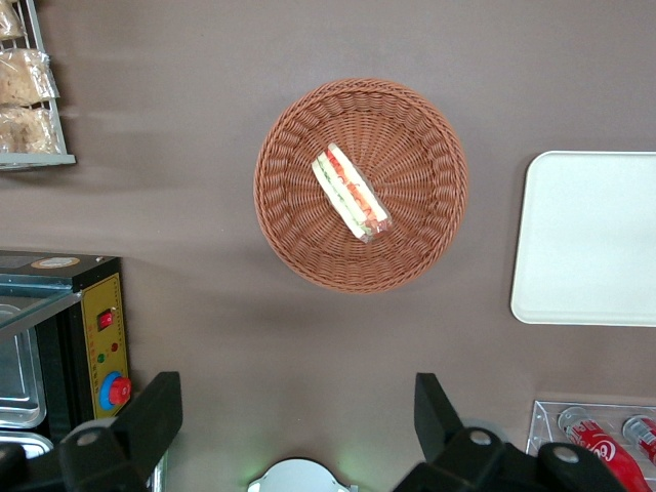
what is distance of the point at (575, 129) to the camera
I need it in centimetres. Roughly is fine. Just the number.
56
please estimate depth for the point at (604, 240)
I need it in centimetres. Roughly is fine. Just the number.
60
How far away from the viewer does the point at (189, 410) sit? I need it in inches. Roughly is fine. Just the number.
28
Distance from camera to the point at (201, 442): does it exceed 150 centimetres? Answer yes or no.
no
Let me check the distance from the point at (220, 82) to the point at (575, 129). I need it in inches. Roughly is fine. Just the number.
20
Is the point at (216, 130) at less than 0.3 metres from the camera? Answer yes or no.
no
